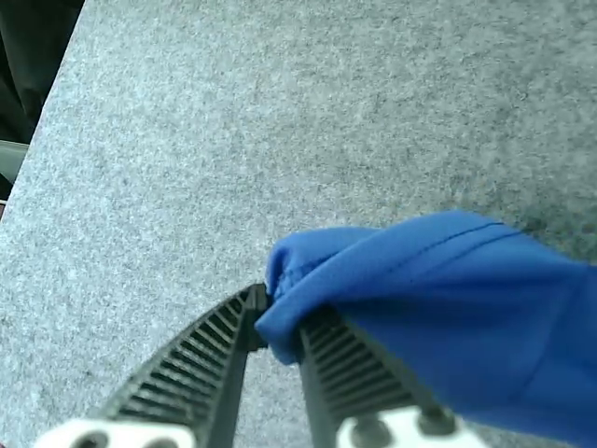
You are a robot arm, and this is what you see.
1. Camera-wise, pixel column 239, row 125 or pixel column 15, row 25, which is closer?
pixel column 239, row 125
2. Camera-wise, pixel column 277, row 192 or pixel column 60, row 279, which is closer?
pixel column 277, row 192
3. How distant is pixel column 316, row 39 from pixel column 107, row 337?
approx. 26.1 centimetres
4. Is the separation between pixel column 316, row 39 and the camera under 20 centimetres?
no
